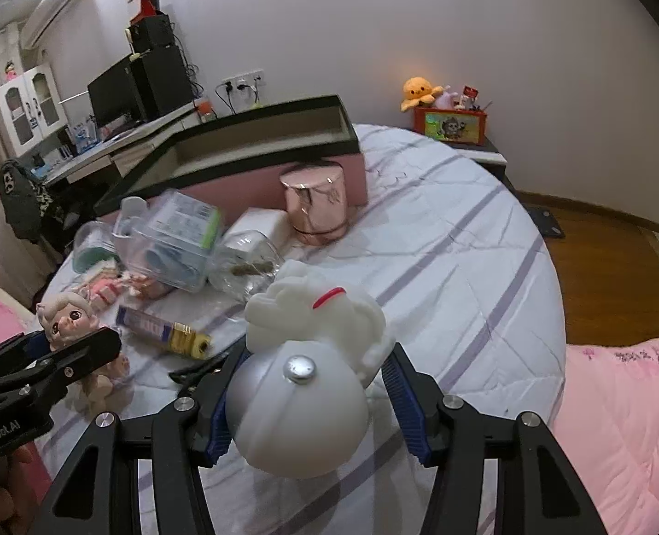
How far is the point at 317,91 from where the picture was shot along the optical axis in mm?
1240

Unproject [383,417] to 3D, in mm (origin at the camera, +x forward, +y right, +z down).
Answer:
(114, 25, 67)

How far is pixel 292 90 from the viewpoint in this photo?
49.20 inches

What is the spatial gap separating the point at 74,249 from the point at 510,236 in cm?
40.8

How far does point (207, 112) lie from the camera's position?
4.104ft

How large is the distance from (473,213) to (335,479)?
21.4 centimetres

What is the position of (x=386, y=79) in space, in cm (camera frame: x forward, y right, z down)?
(113.8, 28.3, -90.9)

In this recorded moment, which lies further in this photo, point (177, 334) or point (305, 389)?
point (177, 334)

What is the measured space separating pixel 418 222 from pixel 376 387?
0.135m

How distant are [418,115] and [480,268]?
1149 mm

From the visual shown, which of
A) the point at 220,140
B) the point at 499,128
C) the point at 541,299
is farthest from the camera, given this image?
the point at 499,128

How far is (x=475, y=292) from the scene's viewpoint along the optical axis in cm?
15.7

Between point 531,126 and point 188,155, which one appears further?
point 531,126

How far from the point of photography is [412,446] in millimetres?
71

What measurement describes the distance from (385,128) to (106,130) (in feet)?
6.985

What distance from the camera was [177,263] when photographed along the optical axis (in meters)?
0.167

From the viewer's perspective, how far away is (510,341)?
13.0cm

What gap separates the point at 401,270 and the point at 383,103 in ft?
4.435

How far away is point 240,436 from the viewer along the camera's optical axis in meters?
0.069

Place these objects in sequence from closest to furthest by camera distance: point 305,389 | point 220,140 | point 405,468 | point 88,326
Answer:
point 305,389, point 405,468, point 88,326, point 220,140

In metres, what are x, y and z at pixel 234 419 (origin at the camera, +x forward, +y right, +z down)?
(0.072, -0.028, 0.045)

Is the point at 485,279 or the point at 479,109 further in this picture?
the point at 479,109

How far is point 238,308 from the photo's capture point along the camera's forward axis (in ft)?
0.579
